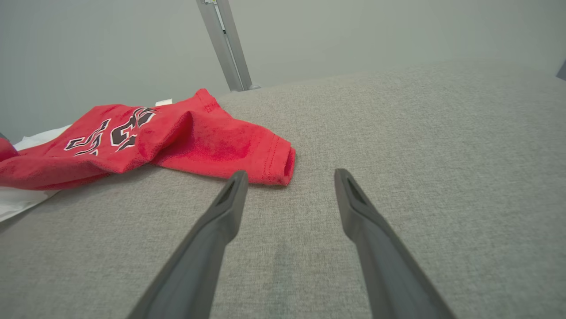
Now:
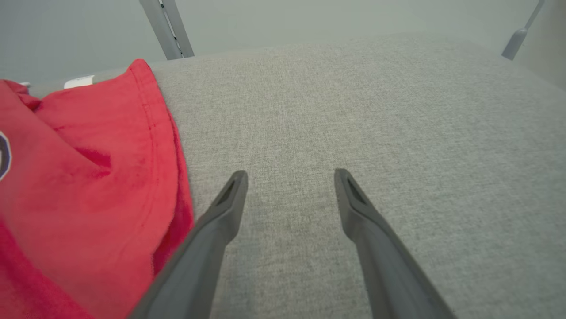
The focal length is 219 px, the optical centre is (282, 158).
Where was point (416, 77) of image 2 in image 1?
[477, 106]
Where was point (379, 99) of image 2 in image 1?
[445, 128]
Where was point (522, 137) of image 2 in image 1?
out of view
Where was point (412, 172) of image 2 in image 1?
[483, 192]
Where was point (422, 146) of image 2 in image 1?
[491, 170]
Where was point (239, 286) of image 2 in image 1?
[353, 274]
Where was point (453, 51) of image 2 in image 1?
[511, 78]
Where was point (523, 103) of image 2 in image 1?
out of view
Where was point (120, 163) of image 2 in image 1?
hidden
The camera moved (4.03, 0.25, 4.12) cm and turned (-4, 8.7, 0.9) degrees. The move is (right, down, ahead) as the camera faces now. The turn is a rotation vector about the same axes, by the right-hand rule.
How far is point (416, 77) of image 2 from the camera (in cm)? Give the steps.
Match in image 1: (477, 106)
Lens distortion: too large to triangulate
Estimated depth ≈ 19.9 cm
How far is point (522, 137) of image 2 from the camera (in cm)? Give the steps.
Match in image 1: out of view, so can't triangulate
Estimated depth ≈ 14.0 cm
